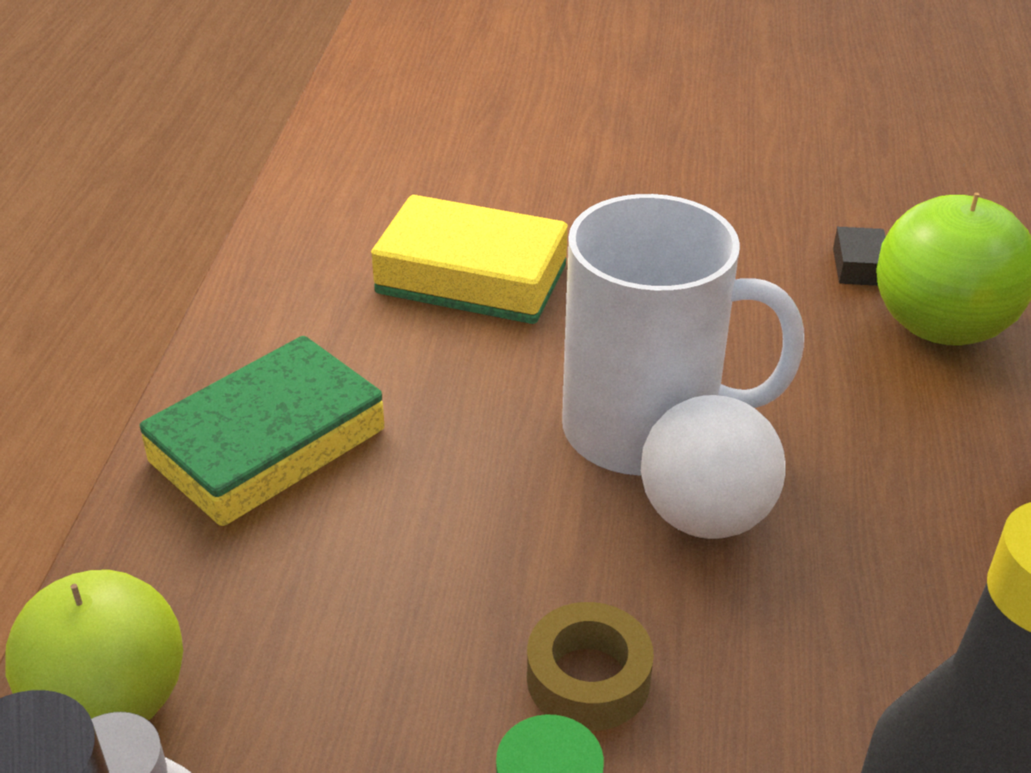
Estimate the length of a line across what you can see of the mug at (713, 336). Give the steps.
Physical size ~ 11.3 cm
Endpoints: (565, 331), (804, 340)
Size in pixels = sqrt((804 - 565)**2 + (340 - 331)**2) = 239 px
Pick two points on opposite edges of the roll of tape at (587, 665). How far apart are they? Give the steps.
Physical size ~ 5.2 cm
Endpoints: (526, 662), (652, 669)
Size in pixels = sqrt((652 - 526)**2 + (669 - 662)**2) = 126 px
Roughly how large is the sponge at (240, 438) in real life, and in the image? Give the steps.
Physical size ~ 10.6 cm
Endpoints: (171, 480), (353, 371)
Size in pixels = sqrt((353 - 171)**2 + (480 - 371)**2) = 212 px
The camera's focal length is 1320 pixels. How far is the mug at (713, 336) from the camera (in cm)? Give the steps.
Depth = focal length * physical size / size in pixels = 1320 * 11.3 / 239 = 62.4 cm
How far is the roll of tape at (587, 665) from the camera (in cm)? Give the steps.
Depth = focal length * physical size / size in pixels = 1320 * 5.2 / 126 = 54.5 cm
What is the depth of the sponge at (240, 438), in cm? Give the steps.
Depth = focal length * physical size / size in pixels = 1320 * 10.6 / 212 = 66.0 cm
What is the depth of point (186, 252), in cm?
196.7
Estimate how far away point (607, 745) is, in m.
0.54
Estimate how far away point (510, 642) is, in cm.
58.1
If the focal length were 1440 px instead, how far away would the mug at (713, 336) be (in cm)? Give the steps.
Depth = focal length * physical size / size in pixels = 1440 * 11.3 / 239 = 68.1 cm
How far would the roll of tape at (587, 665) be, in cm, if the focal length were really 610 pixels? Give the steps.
Depth = focal length * physical size / size in pixels = 610 * 5.2 / 126 = 25.2 cm
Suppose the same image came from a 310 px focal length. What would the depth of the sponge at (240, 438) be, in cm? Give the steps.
Depth = focal length * physical size / size in pixels = 310 * 10.6 / 212 = 15.5 cm
